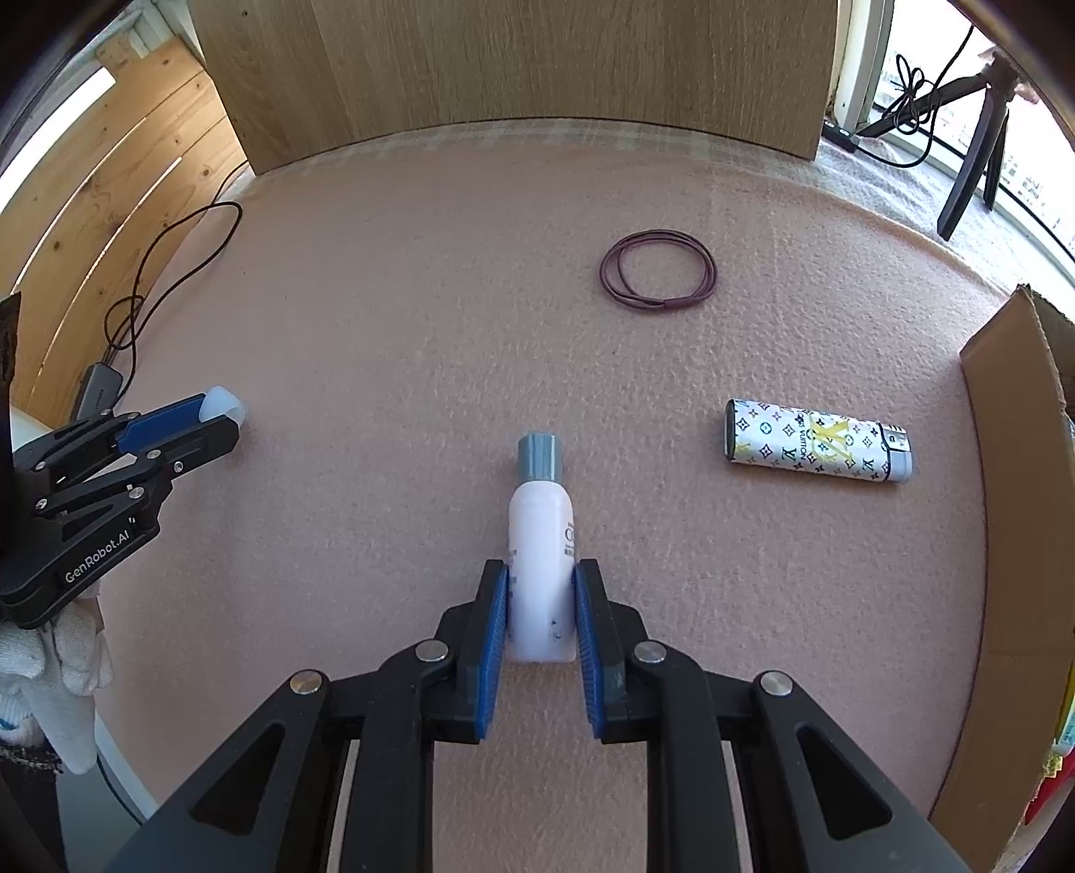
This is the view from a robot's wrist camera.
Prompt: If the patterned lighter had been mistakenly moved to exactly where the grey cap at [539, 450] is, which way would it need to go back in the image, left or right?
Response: Right

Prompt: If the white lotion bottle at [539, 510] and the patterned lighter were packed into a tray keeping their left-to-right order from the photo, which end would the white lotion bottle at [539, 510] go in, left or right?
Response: Left

